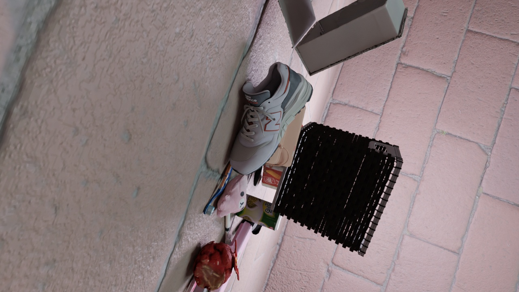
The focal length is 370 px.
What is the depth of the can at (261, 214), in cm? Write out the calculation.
Edge pixels: (236, 213), (277, 228)
Real span ≈ 12.0 cm
Span in the image = √((277 - 236)² + (228 - 213)²) = 44 px
Depth = focal length × real span / span in the image = 370 × 12.0 / 44 = 100.9 cm
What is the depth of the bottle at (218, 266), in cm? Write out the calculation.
Edge pixels: (212, 241), (212, 290)
Real span ≈ 10.3 cm
Span in the image = 290 - 241 = 49 px
Depth = focal length × real span / span in the image = 370 × 10.3 / 49 = 77.8 cm
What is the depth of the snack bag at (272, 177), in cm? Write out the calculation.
Edge pixels: (274, 166), (267, 187)
Real span ≈ 6.7 cm
Span in the image = √((274 - 267)² + (187 - 166)²) = 22 px
Depth = focal length × real span / span in the image = 370 × 6.7 / 22 = 112.7 cm
